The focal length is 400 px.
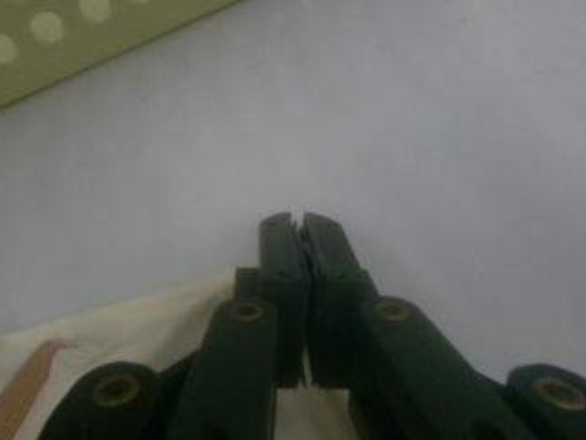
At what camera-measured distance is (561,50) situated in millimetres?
140

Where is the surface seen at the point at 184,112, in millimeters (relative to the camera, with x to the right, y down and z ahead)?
(-36, -35, 128)

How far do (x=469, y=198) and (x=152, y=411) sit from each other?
10.5 centimetres

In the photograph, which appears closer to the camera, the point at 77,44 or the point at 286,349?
the point at 286,349

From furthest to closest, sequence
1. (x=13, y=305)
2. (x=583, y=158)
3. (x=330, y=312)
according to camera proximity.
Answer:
(x=583, y=158) > (x=13, y=305) > (x=330, y=312)

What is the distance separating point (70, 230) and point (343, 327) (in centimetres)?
8.6

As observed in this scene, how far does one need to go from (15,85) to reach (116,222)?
5.6cm

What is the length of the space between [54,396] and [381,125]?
115 millimetres

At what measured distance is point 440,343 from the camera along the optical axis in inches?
2.55

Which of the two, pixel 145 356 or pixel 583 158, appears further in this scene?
pixel 583 158

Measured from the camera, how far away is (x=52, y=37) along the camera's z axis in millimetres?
113

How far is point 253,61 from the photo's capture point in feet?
0.442

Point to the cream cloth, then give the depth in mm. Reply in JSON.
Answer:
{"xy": [129, 334], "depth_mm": 87}

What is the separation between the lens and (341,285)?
7.7 cm

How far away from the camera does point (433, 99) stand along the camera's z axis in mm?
132

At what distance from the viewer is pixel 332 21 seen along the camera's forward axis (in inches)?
5.56

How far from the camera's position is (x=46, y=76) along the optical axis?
123 mm

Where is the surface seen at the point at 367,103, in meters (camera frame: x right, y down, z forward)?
(0.024, -0.038, 0.131)
